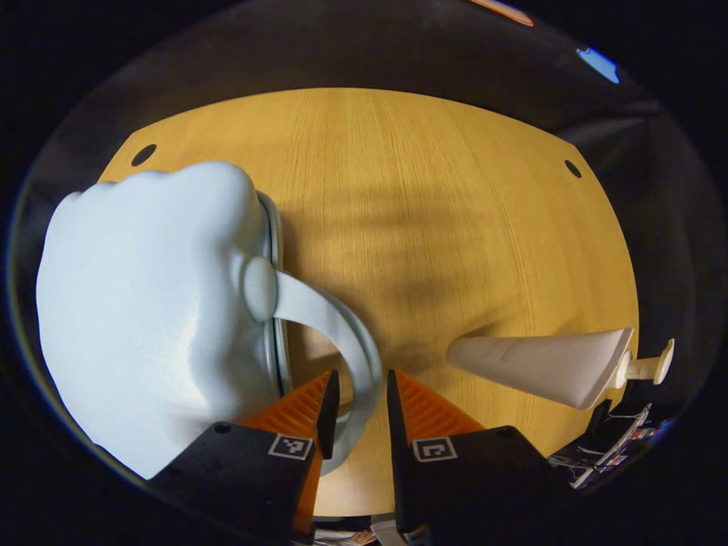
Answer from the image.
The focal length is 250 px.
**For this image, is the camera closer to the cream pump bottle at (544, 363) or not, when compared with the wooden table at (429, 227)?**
Yep.

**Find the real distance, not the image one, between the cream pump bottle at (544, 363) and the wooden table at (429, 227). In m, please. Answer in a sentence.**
The segment joining the cream pump bottle at (544, 363) and the wooden table at (429, 227) has a length of 0.177m.

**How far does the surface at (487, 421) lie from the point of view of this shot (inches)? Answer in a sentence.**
From the viewpoint of this photo, the surface at (487, 421) is 7.5in away.

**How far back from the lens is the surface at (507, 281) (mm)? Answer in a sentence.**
From where the picture was taken, the surface at (507, 281) is about 230mm away.

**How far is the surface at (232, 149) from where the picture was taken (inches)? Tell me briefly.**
Measured from the camera, the surface at (232, 149) is 9.0in away.

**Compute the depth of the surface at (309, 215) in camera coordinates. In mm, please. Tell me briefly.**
The surface at (309, 215) sits 218mm from the camera.

